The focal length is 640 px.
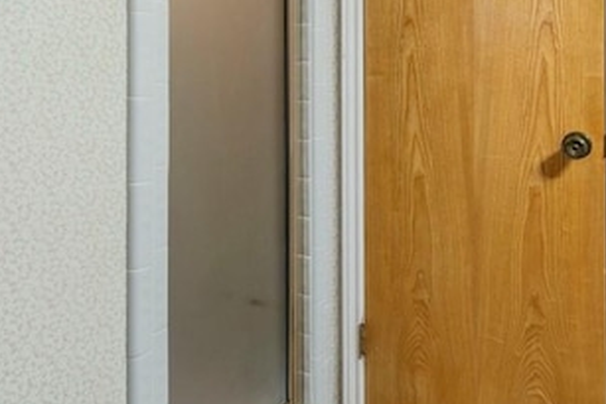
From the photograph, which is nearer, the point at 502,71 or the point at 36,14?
the point at 36,14

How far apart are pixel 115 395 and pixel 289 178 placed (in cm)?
82

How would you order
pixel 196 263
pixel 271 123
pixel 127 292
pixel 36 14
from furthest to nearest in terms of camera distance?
pixel 271 123 → pixel 196 263 → pixel 127 292 → pixel 36 14

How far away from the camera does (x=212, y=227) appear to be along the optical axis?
4.64 ft

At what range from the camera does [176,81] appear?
4.06 ft

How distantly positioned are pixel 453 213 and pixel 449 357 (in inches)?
15.0

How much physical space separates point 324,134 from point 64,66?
977 mm

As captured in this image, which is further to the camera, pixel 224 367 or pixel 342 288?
pixel 342 288

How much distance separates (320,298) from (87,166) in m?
0.98

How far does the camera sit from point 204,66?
1.33 metres

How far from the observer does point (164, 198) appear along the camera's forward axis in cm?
114

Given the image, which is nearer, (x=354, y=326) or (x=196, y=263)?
(x=196, y=263)

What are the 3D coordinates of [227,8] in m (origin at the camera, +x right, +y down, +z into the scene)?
(-0.17, -0.44, 1.40)

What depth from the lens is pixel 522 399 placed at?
1.77 m

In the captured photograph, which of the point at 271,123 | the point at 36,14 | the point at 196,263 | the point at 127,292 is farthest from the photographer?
the point at 271,123

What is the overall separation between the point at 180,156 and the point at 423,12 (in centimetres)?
83

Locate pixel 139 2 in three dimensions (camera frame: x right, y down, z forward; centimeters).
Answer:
(-28, -34, 103)

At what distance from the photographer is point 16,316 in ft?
2.86

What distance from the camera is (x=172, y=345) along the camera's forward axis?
1.30 m

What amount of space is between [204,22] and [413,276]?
3.02 ft

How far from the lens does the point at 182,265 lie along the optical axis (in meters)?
1.31

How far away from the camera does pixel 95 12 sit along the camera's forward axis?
37.8 inches

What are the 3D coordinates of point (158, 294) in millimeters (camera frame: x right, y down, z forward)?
(-263, 166, 1148)
